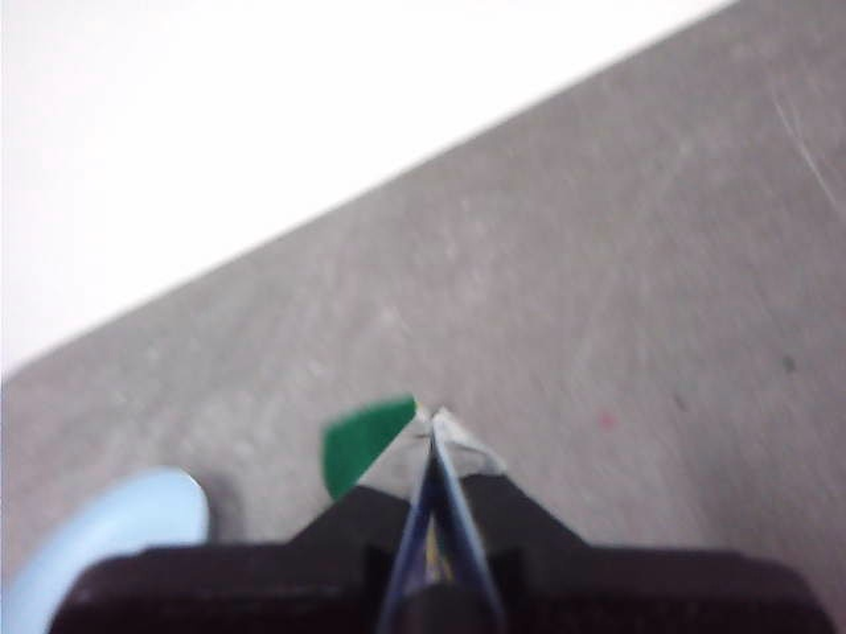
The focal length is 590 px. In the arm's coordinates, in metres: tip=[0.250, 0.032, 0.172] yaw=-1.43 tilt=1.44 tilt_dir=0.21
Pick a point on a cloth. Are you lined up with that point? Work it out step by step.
Cloth: at (364, 443)
Where the gripper would land if it went straight down: below the picture
Error right in the picture ~ -0.100 m
Error up in the picture ~ 0.161 m
Picture right, in the arm's axes = (cos(yaw), sin(yaw)) = (cos(-1.43), sin(-1.43)) = (0.140, -0.990)
Picture up, in the arm's axes = (-sin(yaw), cos(yaw)) = (0.990, 0.140)
Move = error right * picture right + error up * picture up = -0.100 * (0.140, -0.990) + 0.161 * (0.990, 0.140) = (0.145, 0.122) m
Target = tip + move = (0.250, 0.032) + (0.145, 0.122) = (0.395, 0.154) m
Distance to move = sqrt(0.145**2 + 0.122**2) = 0.189 m
Lined up (within 0.02 m)? 0.189 >= 0.02, so no
